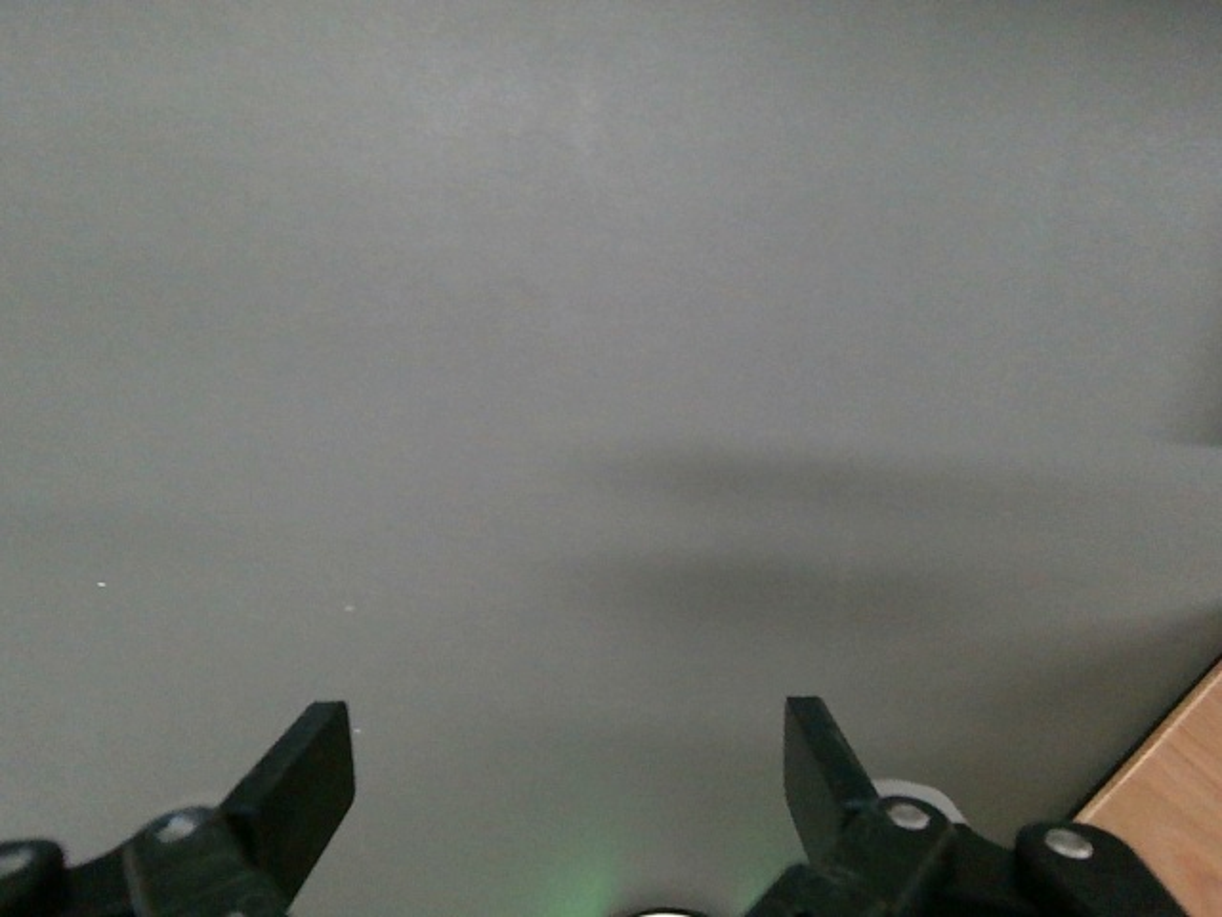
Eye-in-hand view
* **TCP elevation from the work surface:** 38.2cm
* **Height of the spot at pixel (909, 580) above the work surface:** 0.0cm
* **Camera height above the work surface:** 52.4cm
